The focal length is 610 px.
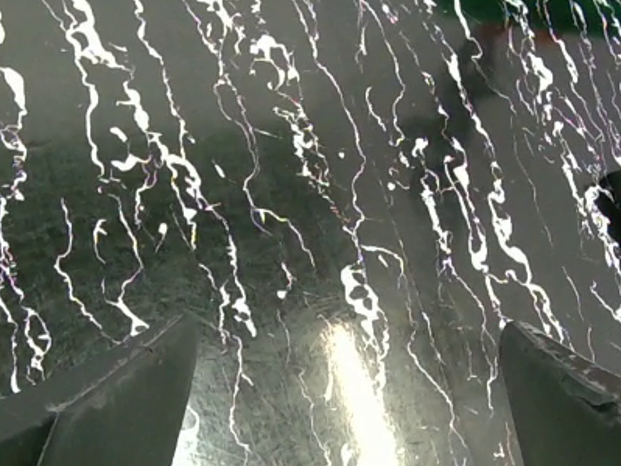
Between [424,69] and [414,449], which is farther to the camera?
[424,69]

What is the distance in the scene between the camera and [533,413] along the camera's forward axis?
0.396 feet

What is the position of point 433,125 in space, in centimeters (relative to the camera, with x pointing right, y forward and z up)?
(10.9, 53.4, 9.5)

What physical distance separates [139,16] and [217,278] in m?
0.192

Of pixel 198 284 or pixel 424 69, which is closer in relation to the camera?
pixel 198 284

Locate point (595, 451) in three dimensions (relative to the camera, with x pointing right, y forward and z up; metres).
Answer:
(0.044, 0.089, -0.034)

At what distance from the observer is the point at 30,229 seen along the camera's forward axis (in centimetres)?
36.4

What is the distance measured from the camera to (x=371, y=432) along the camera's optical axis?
42.1 cm

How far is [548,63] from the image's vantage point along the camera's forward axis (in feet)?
2.090

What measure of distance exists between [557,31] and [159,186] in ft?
1.613

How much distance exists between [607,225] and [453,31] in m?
0.252

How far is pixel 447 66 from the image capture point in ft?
1.847

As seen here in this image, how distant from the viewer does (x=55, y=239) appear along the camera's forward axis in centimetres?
36.8

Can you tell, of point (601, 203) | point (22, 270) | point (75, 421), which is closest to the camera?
point (75, 421)

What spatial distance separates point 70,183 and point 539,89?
0.465 meters

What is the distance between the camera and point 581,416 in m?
0.095

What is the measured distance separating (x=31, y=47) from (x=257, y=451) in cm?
29.1

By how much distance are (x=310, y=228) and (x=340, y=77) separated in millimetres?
138

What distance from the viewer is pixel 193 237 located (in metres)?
0.406

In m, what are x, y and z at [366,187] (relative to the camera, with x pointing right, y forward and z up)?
(0.045, 0.482, 0.036)

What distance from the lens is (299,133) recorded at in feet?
1.533

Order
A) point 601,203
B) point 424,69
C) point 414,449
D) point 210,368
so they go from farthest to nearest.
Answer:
point 601,203 > point 424,69 > point 414,449 > point 210,368

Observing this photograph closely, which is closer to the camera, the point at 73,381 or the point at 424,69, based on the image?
the point at 73,381
